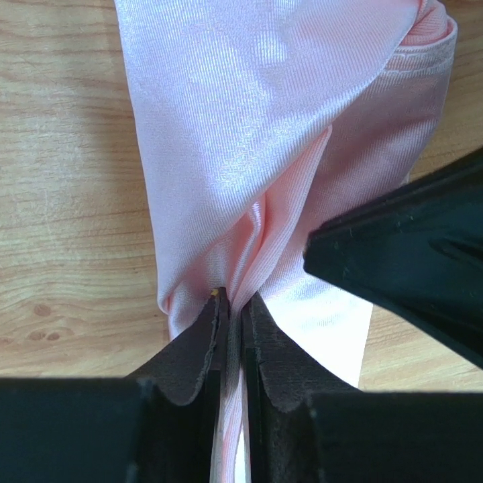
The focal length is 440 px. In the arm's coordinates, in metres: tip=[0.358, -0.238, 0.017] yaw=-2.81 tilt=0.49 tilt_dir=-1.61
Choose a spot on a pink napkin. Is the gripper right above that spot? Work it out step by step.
Pink napkin: pixel (289, 88)
Where the gripper would land: (232, 292)
Gap right in the picture ≈ 0.015 m
Gap up in the picture ≈ 0.069 m
Picture right, in the arm's axes = (cos(yaw), sin(yaw)) = (cos(-2.81), sin(-2.81)) = (-0.946, -0.326)
Picture up, in the arm's axes = (-sin(yaw), cos(yaw)) = (0.326, -0.946)
Move = gap right * picture right + gap up * picture up = 0.015 * (-0.946, -0.326) + 0.069 * (0.326, -0.946) = (0.008, -0.070) m
Goal = tip + move = (0.358, -0.238) + (0.008, -0.070) = (0.366, -0.308) m
Length of the move = sqrt(0.008^2 + (-0.070)^2) = 0.070 m
Lined up (within 0.02 m)? 0.070 >= 0.02, so no
